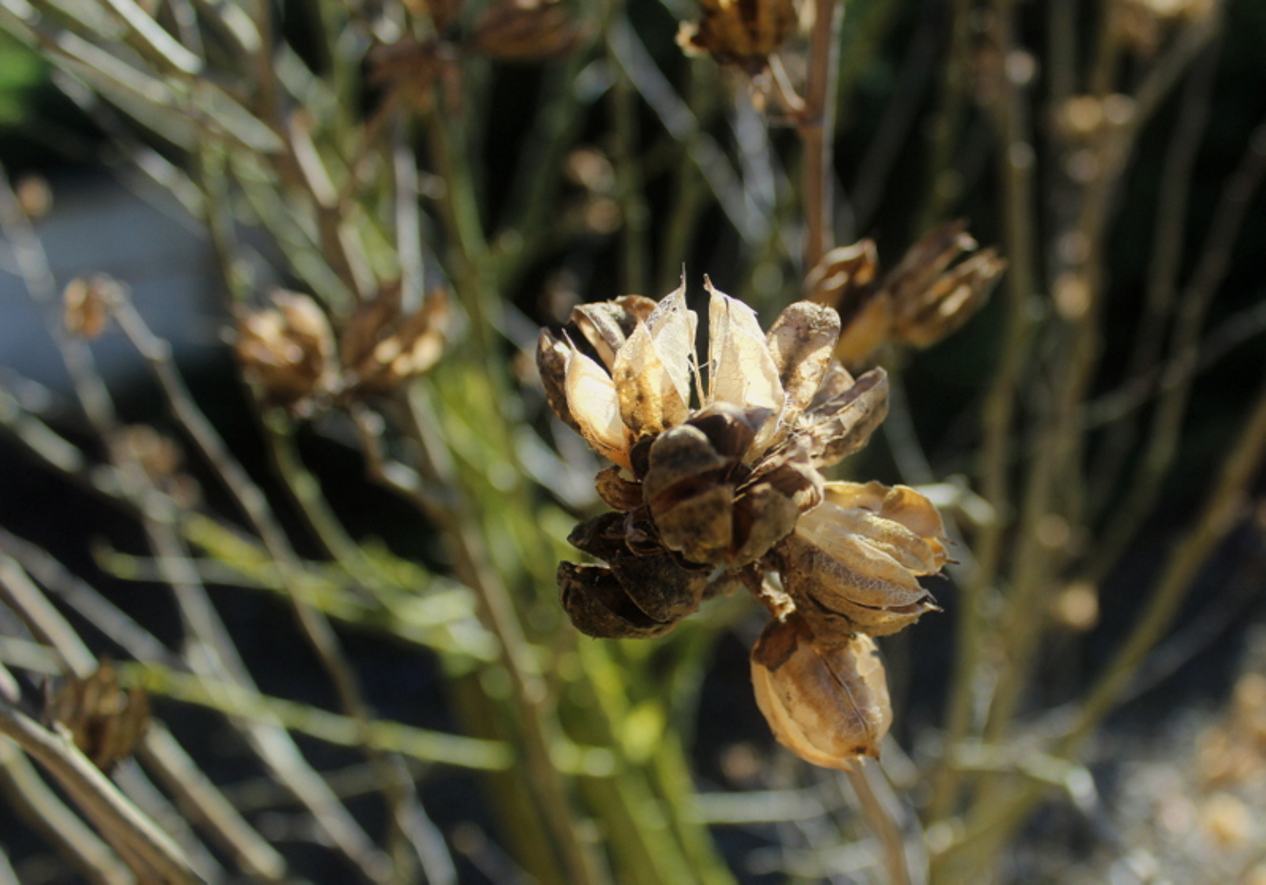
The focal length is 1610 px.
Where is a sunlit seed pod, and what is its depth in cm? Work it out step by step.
Location: (822, 692)
Edge pixels: (765, 629), (877, 757)
Apparent size = √((877 - 765)² + (757 - 629)²) = 170 px
Actual size ≈ 1.7 cm
Distance = focal length × actual size / apparent size = 1610 × 1.7 / 170 = 16.1 cm
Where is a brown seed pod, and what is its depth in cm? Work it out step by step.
Location: (861, 565)
Edge pixels: (779, 548), (937, 570)
Apparent size = √((937 - 779)² + (570 - 548)²) = 160 px
Actual size ≈ 1.5 cm
Distance = focal length × actual size / apparent size = 1610 × 1.5 / 160 = 15.1 cm
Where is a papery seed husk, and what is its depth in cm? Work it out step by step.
Location: (739, 358)
Edge pixels: (706, 277), (760, 450)
Apparent size = √((760 - 706)² + (450 - 277)²) = 181 px
Actual size ≈ 1.7 cm
Distance = focal length × actual size / apparent size = 1610 × 1.7 / 181 = 15.1 cm
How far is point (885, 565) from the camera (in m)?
0.149
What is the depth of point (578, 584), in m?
0.151
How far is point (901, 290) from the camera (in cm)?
19.1
